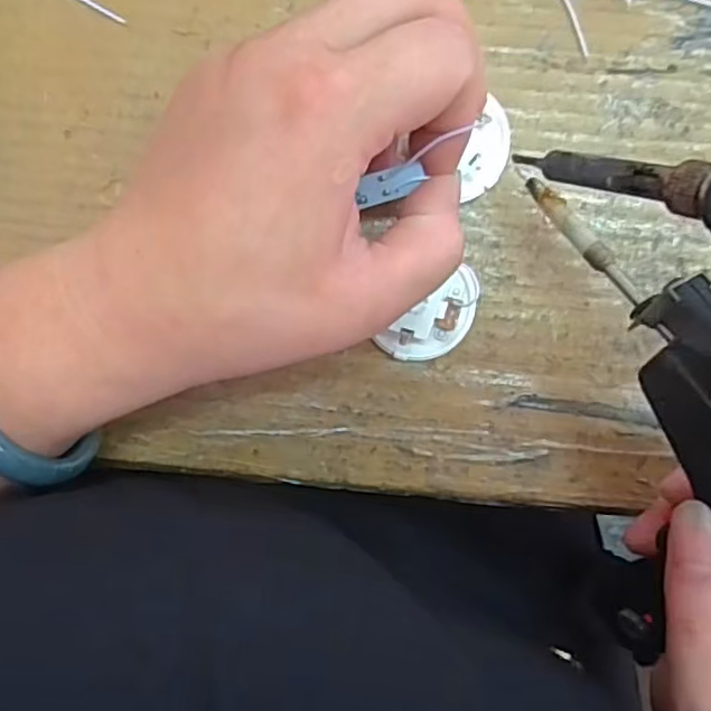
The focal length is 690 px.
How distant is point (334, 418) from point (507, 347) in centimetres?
6.6

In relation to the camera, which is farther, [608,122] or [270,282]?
[608,122]

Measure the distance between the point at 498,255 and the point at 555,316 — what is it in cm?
2.9

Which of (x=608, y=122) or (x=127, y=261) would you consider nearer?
(x=127, y=261)

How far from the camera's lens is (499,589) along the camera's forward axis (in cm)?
21.3

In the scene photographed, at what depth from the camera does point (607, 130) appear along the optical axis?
0.240 metres

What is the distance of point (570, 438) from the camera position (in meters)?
0.248

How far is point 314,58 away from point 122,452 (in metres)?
0.157

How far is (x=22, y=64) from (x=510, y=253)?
7.07 inches

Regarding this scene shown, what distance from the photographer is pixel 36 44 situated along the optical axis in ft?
0.783

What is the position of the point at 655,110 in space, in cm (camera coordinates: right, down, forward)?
(9.9, -8.0, 23.9)

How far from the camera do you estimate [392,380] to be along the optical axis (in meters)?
0.247

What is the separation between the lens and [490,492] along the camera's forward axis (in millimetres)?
251

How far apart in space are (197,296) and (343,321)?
3.8 centimetres

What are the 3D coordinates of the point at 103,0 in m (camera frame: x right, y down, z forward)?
(-0.085, -0.118, 0.237)

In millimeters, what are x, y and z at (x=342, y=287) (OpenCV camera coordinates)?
(-4, -17, 179)

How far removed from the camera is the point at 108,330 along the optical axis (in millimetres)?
177

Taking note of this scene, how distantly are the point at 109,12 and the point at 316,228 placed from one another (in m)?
0.131

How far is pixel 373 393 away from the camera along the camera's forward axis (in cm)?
24.8

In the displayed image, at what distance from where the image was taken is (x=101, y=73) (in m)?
0.240

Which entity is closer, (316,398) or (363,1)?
(363,1)
